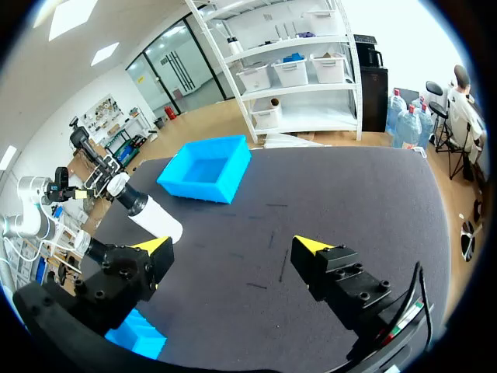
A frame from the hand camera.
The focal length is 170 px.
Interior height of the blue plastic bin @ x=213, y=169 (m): 0.07
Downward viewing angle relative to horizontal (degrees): 45
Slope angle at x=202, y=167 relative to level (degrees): 3
